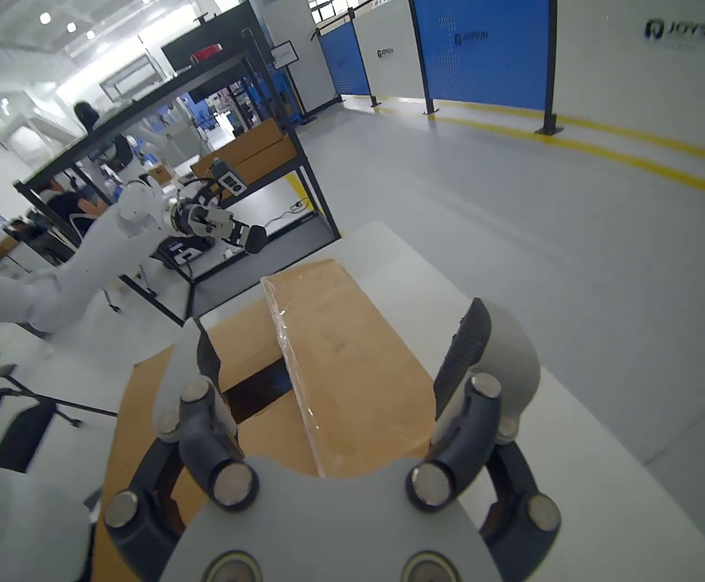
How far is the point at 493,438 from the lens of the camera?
0.205 feet

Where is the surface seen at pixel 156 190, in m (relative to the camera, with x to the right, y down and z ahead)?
(-0.354, -0.199, 0.509)

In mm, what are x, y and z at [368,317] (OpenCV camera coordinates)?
(32, 29, 289)

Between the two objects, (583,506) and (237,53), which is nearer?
(583,506)

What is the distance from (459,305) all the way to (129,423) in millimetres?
486

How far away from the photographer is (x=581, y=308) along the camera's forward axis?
89.5cm

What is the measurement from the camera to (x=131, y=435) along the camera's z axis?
29.8cm

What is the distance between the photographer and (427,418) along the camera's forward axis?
0.654ft

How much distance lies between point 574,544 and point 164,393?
38.1cm

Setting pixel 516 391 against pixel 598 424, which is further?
pixel 598 424

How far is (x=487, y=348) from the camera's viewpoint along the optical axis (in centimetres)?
7.6

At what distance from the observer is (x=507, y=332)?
0.078m

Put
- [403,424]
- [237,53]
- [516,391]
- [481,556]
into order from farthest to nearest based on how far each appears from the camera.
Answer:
[237,53] > [403,424] > [516,391] > [481,556]

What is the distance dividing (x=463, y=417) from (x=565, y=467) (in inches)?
13.07

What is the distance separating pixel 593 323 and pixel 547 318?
140mm

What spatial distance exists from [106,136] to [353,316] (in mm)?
963

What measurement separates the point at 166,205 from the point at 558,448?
0.703 m

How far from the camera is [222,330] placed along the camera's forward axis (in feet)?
1.300

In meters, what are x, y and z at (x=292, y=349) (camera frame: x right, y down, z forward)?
(-0.048, 0.062, 0.281)

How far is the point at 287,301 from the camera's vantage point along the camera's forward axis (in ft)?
1.124

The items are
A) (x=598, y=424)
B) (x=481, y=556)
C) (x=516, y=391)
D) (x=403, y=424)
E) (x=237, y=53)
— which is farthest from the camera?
(x=237, y=53)

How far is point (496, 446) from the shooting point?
0.072 meters
